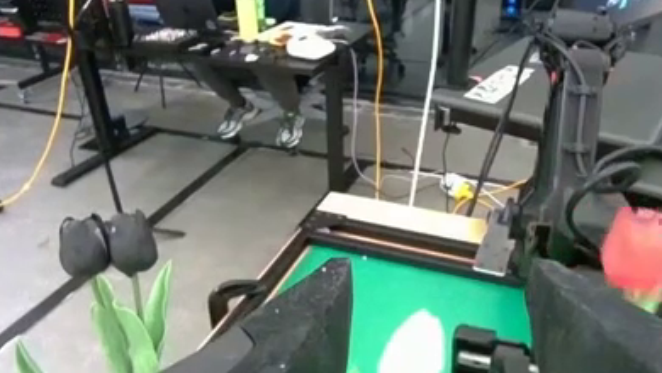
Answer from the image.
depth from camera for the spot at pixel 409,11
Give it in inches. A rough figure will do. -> roughly 144 in
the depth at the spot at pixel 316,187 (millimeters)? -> roughly 2807 mm
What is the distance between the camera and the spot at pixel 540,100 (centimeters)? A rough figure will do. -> roughly 108 cm
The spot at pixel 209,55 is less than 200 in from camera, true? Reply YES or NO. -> YES
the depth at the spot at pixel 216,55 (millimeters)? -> roughly 2248 mm
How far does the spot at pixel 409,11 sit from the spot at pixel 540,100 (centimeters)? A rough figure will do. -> roughly 277 cm
